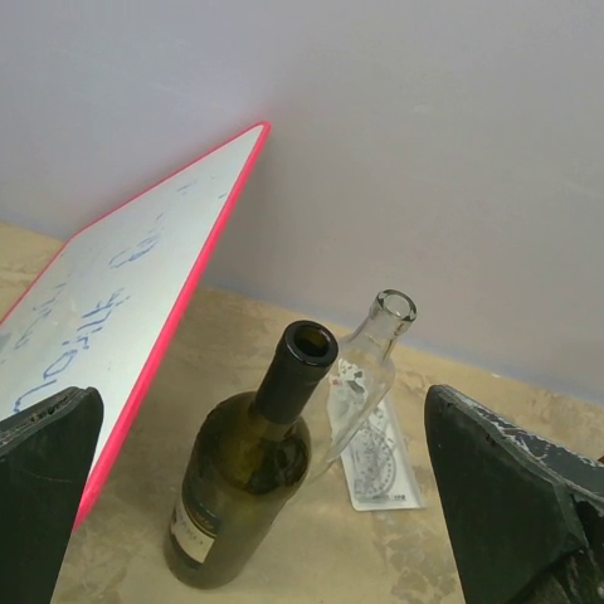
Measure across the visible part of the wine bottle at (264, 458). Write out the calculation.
Real size ≈ 7.1 cm
Edges: (198, 436), (306, 472)
Size in the image = √((306 - 198)² + (472 - 436)²) = 114 px
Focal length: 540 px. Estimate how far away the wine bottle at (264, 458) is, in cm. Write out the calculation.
Distance = focal length · real size / size in the image = 540 · 7.1 / 114 = 33.6 cm
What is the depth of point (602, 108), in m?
0.470
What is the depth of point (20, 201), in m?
0.638
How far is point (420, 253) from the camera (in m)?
0.609
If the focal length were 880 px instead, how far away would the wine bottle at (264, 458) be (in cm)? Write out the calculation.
Distance = focal length · real size / size in the image = 880 · 7.1 / 114 = 54.8 cm
